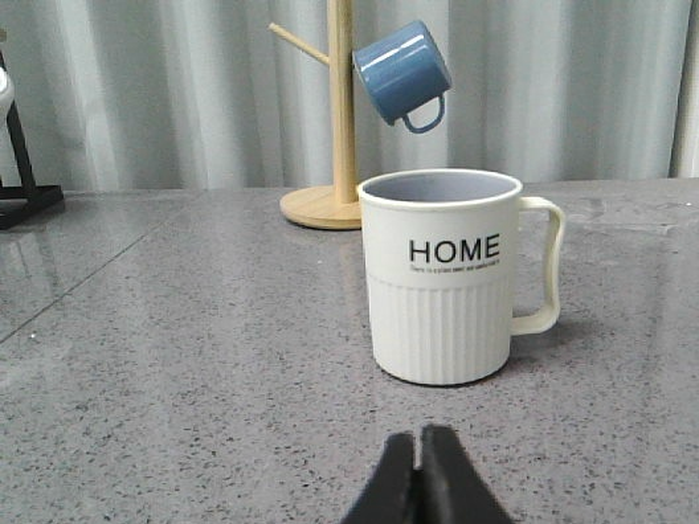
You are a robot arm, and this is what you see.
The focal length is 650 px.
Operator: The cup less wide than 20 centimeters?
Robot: Yes
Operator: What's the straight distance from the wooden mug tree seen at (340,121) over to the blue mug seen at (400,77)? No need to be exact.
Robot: 7 centimeters
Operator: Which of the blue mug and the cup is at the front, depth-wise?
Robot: Going with the cup.
